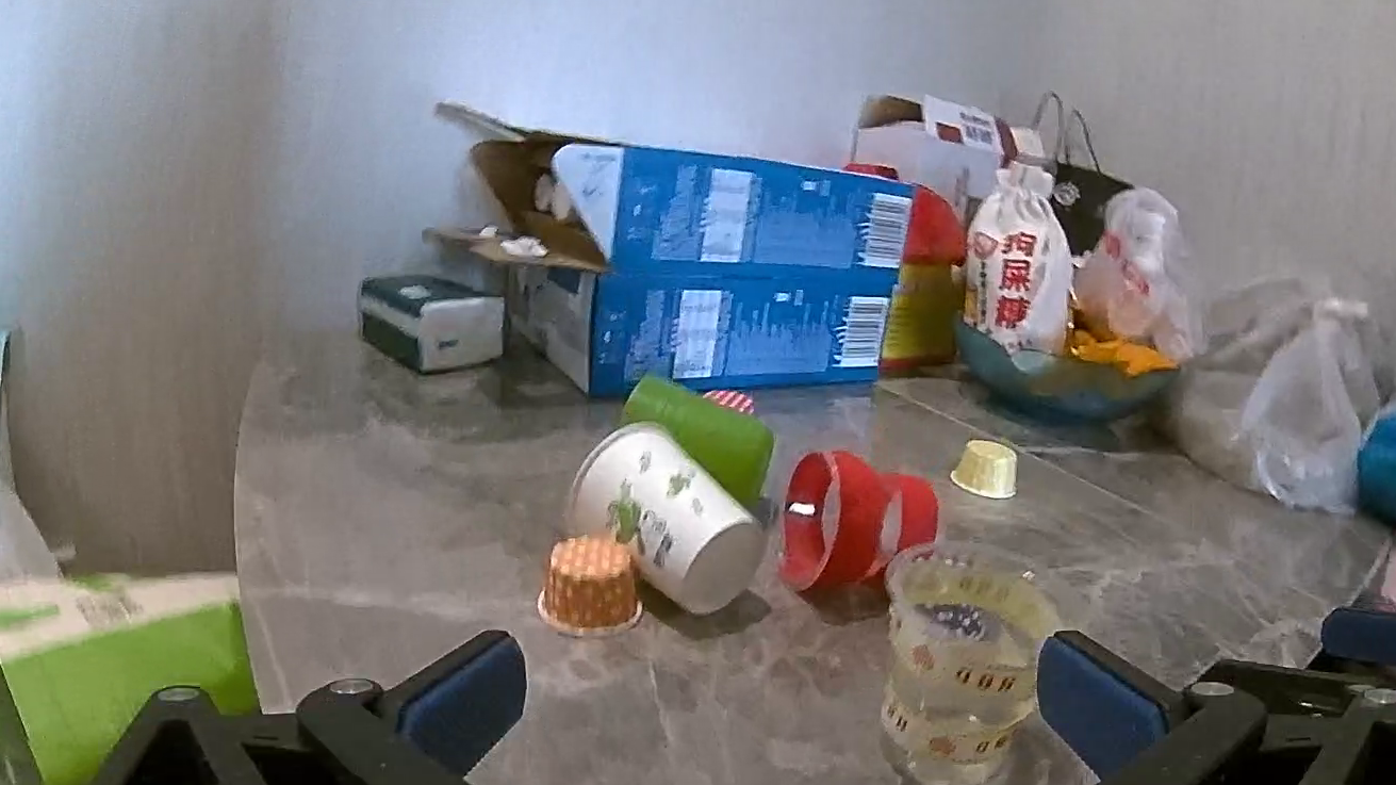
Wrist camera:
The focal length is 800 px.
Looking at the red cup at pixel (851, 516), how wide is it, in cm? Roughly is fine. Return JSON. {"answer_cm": 8}
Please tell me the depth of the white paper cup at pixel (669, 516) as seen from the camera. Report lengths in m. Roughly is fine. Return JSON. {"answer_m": 0.36}
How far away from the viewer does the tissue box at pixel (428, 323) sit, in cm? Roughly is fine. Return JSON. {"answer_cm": 63}
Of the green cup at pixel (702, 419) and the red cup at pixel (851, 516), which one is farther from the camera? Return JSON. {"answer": "green cup"}
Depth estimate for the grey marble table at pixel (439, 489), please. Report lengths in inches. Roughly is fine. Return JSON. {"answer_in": 18}
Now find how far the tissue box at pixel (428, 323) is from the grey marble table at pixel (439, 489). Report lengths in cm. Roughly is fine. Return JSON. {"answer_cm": 24}
